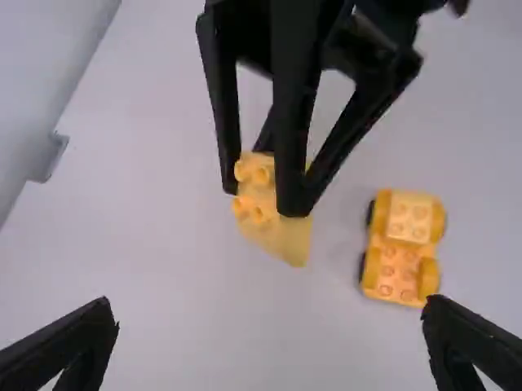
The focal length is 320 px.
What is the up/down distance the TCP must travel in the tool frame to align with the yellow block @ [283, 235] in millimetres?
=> up 2mm
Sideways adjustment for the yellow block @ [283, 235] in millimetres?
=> right 6mm
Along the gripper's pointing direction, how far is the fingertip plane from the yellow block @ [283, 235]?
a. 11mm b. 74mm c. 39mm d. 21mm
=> c
